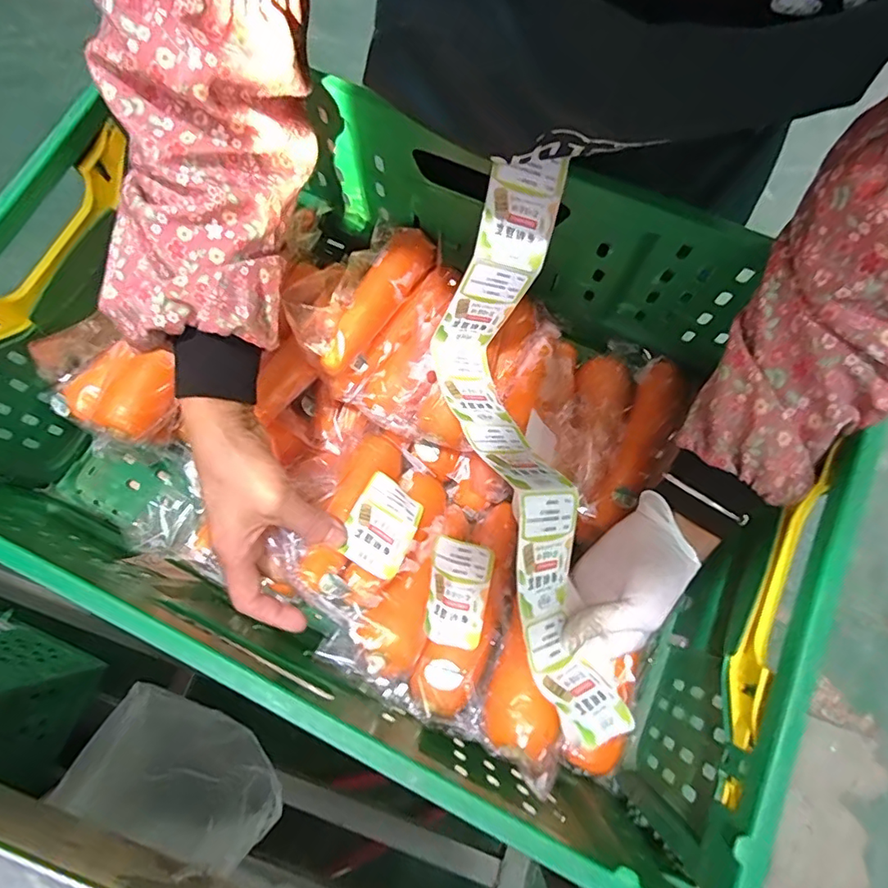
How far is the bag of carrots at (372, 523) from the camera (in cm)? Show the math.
Opposite edges: (416, 468), (303, 596)
Physical size ≈ 13.5 cm
Apparent size = √((416 - 303)² + (596 - 468)²) = 171 px
Focal length ≈ 530 px
Distance from the camera = focal length · physical size / apparent size = 530 · 13.5 / 171 = 41.8 cm
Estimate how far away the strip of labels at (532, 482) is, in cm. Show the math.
Opposite edges: (501, 159), (570, 742)
Physical size ≈ 41.6 cm
Apparent size = √((570 - 501)² + (742 - 159)²) = 587 px
Distance from the camera = focal length · physical size / apparent size = 530 · 41.6 / 587 = 37.6 cm
